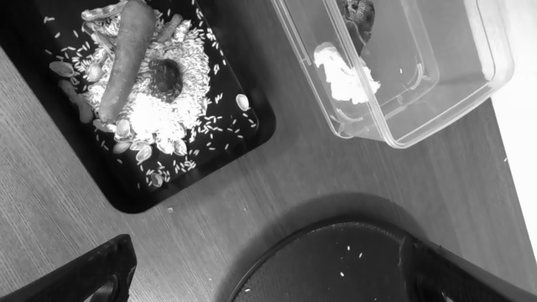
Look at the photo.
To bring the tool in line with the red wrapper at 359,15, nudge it right.
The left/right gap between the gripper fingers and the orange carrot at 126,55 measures 14 cm left.
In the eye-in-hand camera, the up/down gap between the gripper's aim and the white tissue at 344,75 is 1 cm up.
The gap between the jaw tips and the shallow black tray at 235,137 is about 24 cm.
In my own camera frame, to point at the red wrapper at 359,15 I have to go up.
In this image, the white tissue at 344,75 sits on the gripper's right.
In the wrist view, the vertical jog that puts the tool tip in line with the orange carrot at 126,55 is 4 cm up.
